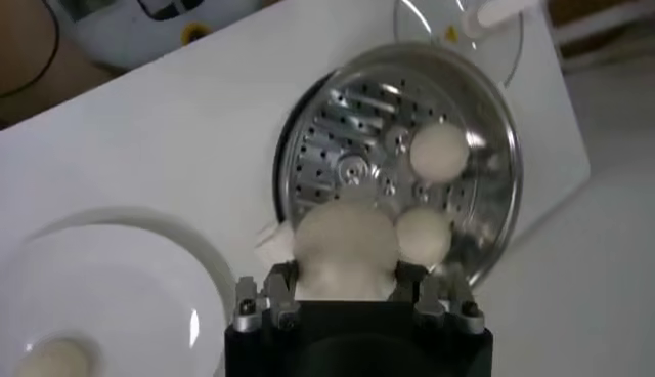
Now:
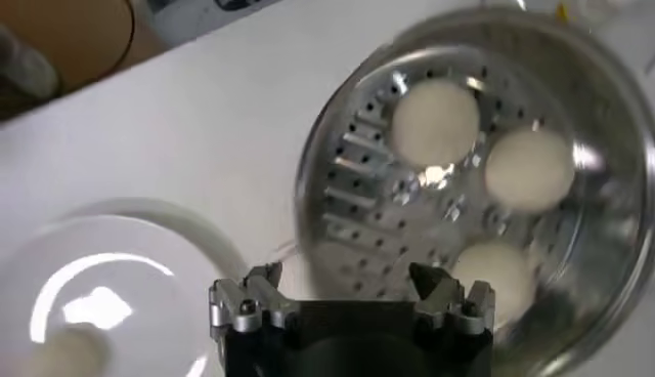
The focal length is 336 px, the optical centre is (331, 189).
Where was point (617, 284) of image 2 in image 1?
[500, 224]
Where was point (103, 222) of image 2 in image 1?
[84, 232]
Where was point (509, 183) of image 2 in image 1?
[427, 163]
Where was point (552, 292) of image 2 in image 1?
[464, 238]
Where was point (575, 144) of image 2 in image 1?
[467, 131]
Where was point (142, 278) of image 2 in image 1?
[125, 279]
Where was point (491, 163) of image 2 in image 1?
[414, 150]
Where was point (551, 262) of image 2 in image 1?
[460, 217]
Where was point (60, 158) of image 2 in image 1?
[29, 176]
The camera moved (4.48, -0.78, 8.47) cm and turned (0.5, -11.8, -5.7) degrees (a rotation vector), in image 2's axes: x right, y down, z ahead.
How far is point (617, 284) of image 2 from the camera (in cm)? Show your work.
Same point in image 1: (500, 224)
Lens distortion: small
Without the rotation = (500, 224) rotated by (-0.5, 11.8, 5.7) degrees = (593, 255)
Shift in y = 255 - 284 = -29 px
Pixels from centre = 255 - 189 = 66 px
Depth = (focal length × move down - pixels from centre × move ahead) / shift = (336 × (-0.78) - 66 × 8.47) / (-29) = (-262.08 - 559.02) / (-29) = -821.1 / (-29) = 28.3 cm
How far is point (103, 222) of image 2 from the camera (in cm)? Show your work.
Same point in image 1: (84, 232)
Lens distortion: small
Without the rotation = (84, 232) rotated by (-0.5, 11.8, 5.7) degrees = (175, 211)
Shift in x = 175 - 103 = 72 px
Pixels from centre = 175 - 331 = -156 px
Depth = (focal length × move right - pixels from centre × move ahead) / shift = (336 × 4.48 - (-156) × 8.47) / 72 = (1505.28 - (-1321.32)) / 72 = 2826.6 / 72 = 39.3 cm
